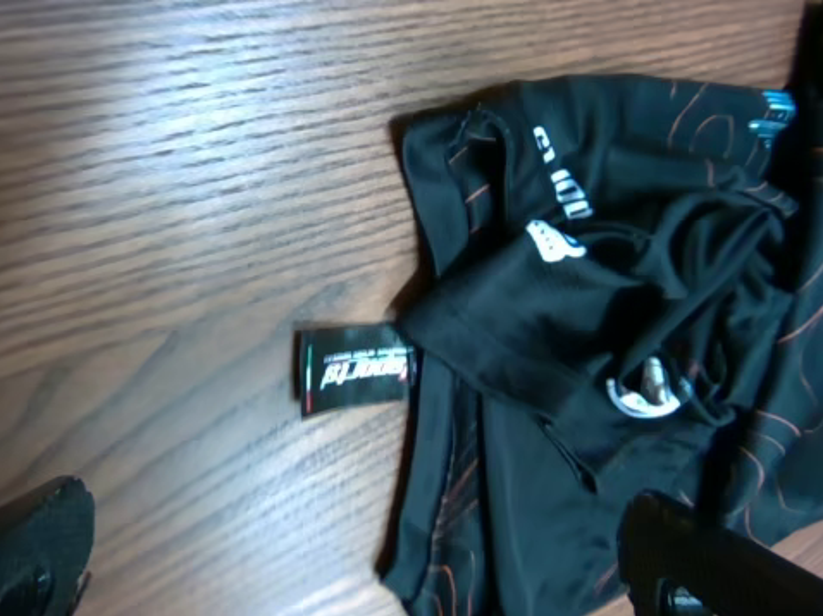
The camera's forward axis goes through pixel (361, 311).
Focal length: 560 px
Vector, fingertips to the small dark tag, camera axes x right, y down, z forward, centimeters. (0.0, -1.8, 9.4)
